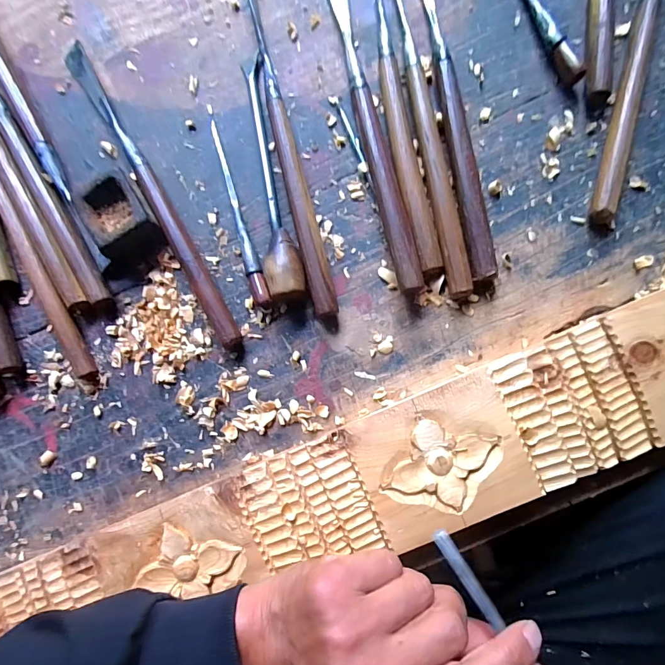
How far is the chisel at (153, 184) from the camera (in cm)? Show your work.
Opposite edges: (70, 46), (240, 354)
Actual size ≈ 27.0 cm
Size in the image = √((240 − 70)² + (354 − 46)²) = 352 px
Focal length ≈ 410 px
Depth = focal length × actual size ÷ size in the image = 410 × 27.0 ÷ 352 = 31.4 cm
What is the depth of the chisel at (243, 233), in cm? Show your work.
Opposite edges: (210, 117), (268, 310)
Actual size ≈ 15.5 cm
Size in the image = √((268 − 210)² + (310 − 117)²) = 202 px
Depth = focal length × actual size ÷ size in the image = 410 × 15.5 ÷ 202 = 31.5 cm
